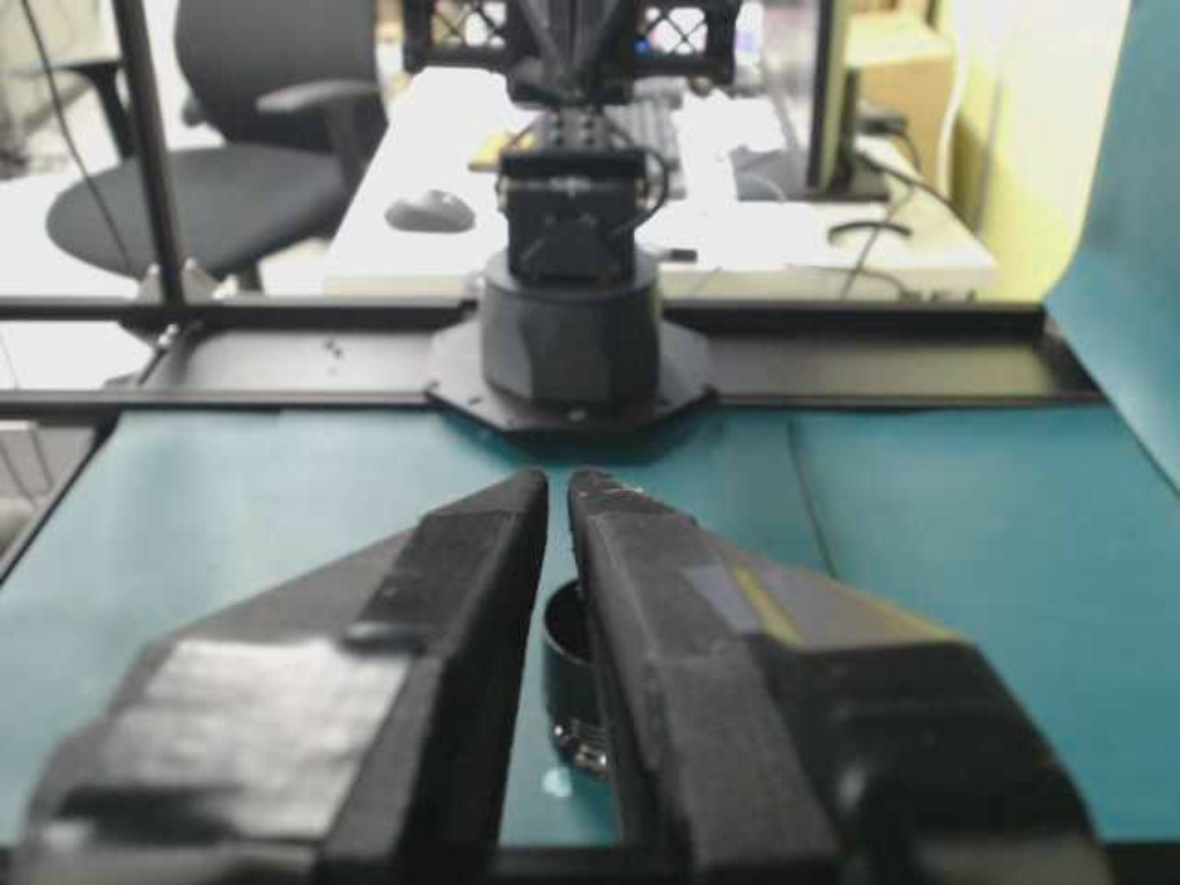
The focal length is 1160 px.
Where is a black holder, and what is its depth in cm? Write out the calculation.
Position in the image: (574, 673)
Endpoints: (555, 591), (582, 772)
Apparent span = √((582 − 555)² + (772 − 591)²) = 183 px
Actual span ≈ 8.0 cm
Depth = focal length × actual span / apparent span = 1160 × 8.0 / 183 = 50.7 cm
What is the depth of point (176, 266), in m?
0.963
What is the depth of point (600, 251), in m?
0.746
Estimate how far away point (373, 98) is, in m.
2.029
